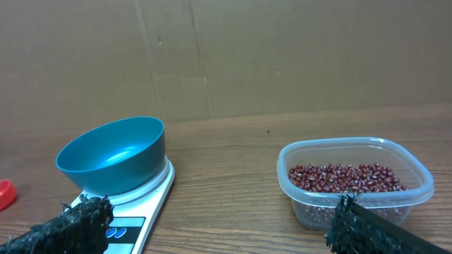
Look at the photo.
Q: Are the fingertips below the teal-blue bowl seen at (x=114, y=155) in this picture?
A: yes
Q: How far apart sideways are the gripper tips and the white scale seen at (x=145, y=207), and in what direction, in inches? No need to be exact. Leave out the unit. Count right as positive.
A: -5
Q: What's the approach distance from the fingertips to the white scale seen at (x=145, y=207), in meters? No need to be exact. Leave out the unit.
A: 0.18
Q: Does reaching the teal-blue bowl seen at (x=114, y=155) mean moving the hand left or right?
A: left
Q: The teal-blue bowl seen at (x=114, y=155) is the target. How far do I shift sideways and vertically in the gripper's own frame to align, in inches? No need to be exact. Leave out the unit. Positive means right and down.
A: -8, 6
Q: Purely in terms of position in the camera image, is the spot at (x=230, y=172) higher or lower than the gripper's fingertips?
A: higher
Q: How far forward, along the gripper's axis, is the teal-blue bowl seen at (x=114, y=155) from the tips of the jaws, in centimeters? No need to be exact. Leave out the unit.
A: 30
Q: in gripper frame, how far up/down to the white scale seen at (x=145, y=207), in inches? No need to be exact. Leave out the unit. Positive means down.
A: 7
